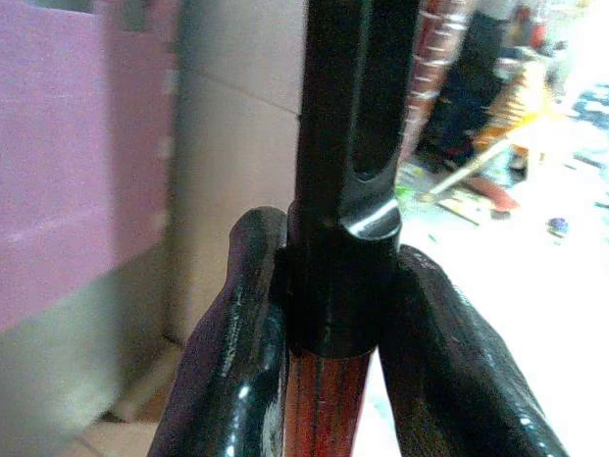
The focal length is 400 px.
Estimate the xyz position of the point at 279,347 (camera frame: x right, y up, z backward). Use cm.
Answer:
(-0.4, -1.9, -6.3)

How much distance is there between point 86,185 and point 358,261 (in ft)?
1.81

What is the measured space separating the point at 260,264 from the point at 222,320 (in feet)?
0.06

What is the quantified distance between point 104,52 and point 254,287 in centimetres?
51.1

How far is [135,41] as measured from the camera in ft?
1.66

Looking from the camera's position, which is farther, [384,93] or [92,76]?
[92,76]

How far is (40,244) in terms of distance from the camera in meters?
0.50

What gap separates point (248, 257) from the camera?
0.08 metres

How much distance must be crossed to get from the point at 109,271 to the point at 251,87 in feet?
1.21

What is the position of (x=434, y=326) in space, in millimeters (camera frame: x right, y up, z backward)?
(21, -16, -65)

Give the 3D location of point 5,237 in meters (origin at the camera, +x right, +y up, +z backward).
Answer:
(-0.341, -0.011, -0.456)

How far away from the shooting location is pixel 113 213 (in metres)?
0.59

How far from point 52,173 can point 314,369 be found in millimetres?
503

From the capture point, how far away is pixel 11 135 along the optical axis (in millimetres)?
415

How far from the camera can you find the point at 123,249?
2.132 ft

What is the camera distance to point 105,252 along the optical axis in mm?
614

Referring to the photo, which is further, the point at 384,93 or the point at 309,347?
the point at 309,347

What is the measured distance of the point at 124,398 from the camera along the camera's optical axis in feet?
2.88

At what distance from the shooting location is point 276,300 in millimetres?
71

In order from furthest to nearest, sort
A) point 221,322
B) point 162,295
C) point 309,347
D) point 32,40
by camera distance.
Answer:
point 162,295 → point 32,40 → point 309,347 → point 221,322

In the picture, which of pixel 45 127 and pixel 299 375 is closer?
pixel 299 375

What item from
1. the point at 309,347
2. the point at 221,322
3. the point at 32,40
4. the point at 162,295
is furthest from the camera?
the point at 162,295

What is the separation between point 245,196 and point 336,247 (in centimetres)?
66.9
